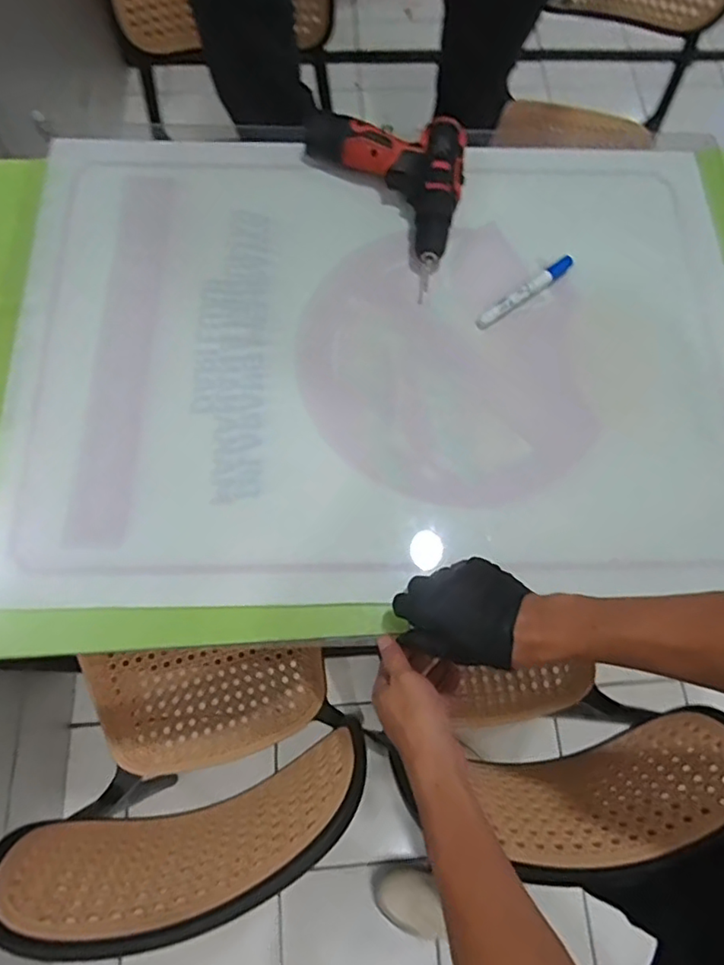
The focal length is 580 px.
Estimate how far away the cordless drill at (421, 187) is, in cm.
70.1
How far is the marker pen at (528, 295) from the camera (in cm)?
68.9
